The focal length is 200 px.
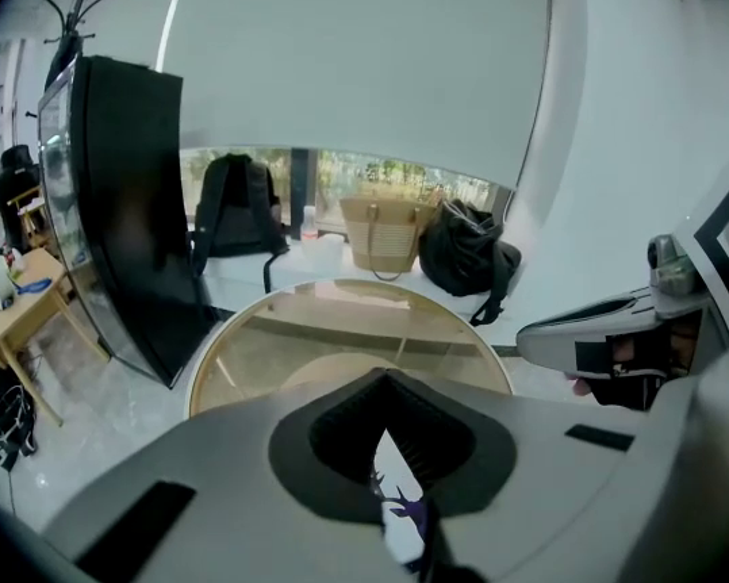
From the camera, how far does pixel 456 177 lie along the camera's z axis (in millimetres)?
899

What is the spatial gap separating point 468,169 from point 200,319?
4.268ft

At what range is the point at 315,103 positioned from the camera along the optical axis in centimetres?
54.1

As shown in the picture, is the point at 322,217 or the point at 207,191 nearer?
the point at 207,191

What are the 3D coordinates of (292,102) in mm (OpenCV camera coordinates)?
(-274, -665, 537)

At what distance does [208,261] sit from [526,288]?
1283 mm

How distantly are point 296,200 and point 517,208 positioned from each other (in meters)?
0.938

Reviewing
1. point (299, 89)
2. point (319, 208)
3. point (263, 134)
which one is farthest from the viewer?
point (319, 208)

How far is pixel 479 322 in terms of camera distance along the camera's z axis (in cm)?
74.9

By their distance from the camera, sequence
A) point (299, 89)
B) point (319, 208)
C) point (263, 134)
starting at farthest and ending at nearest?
1. point (319, 208)
2. point (263, 134)
3. point (299, 89)

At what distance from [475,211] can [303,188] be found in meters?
0.711

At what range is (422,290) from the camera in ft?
2.388

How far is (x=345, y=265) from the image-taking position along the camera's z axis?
77.7 cm

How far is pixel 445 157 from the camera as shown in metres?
0.618

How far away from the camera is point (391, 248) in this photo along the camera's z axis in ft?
2.315

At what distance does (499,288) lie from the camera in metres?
0.628

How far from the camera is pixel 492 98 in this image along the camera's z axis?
464mm

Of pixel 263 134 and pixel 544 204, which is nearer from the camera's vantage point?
pixel 544 204

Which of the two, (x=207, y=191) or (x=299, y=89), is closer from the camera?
(x=299, y=89)

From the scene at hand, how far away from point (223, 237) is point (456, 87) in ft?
3.249

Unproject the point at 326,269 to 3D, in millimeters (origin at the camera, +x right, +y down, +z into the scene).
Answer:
(-141, -79, 750)

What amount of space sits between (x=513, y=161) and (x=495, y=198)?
7.68 inches

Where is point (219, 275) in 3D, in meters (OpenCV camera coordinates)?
(-0.597, -0.055, 0.757)
